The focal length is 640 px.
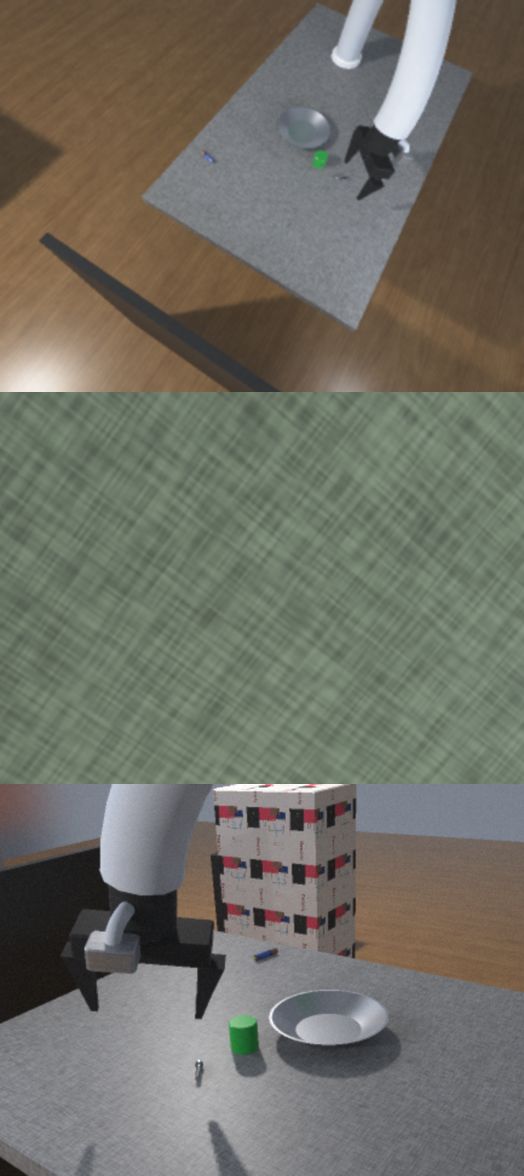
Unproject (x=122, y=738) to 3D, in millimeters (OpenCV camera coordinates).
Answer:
(-37, 40, 167)

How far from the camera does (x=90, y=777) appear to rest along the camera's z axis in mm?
167

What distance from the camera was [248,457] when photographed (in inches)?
6.36

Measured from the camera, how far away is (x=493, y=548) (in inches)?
7.17

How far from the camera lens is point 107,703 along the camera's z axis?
0.539 ft

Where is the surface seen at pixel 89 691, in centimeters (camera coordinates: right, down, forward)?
(-4.5, 2.7, 16.3)

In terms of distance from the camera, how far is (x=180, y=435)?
15.7cm

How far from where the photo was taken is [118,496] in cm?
15.6

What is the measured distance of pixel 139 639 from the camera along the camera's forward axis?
0.163m

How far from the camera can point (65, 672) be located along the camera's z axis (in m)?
0.160

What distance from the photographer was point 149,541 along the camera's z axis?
159mm
